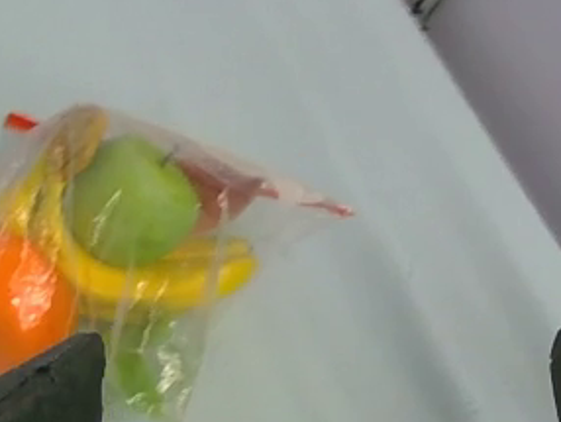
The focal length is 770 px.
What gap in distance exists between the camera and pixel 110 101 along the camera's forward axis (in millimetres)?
626

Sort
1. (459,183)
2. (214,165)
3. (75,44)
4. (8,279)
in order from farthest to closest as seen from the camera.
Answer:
1. (459,183)
2. (75,44)
3. (214,165)
4. (8,279)

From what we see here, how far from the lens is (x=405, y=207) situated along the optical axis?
73.8cm

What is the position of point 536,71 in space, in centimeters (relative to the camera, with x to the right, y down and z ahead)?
(31.5, -17.3, 93.5)

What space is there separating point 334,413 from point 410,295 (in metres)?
0.154

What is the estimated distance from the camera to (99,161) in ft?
1.513

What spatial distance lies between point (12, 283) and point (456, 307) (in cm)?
41.2

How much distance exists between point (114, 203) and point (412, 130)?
0.442m

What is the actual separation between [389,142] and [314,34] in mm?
146

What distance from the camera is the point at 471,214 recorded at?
0.785 m

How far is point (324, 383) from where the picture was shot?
1.869 ft

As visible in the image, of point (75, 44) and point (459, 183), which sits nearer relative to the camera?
point (75, 44)

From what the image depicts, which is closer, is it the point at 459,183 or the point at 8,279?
the point at 8,279

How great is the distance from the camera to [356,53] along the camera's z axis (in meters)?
0.846

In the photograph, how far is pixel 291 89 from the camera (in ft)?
2.469

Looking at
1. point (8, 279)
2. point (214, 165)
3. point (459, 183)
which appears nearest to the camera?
point (8, 279)

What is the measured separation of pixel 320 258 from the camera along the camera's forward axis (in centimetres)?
64.1

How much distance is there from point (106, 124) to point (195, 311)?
125 millimetres

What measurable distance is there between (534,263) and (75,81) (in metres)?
0.486

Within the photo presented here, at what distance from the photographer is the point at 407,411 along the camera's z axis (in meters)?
0.595

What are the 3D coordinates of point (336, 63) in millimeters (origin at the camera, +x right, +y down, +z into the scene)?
(59, -156, 818)

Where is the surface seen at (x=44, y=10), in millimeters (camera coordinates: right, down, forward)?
(-191, -163, 647)
